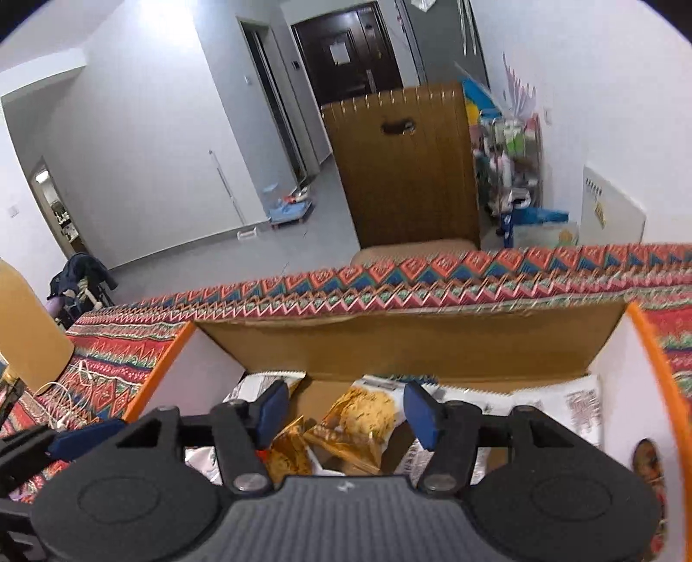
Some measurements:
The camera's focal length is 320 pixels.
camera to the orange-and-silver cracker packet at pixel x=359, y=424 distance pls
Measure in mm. 176 mm or so.
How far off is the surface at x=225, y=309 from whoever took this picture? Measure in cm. Its depth is about 38.9 cm.
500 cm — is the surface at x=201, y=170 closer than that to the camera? yes
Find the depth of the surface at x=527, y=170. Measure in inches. Close to 55.9 in.
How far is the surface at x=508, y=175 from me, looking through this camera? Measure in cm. 146.2 cm or so.
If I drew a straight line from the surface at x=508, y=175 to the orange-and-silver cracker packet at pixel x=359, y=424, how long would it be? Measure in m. Close to 1.739 m.
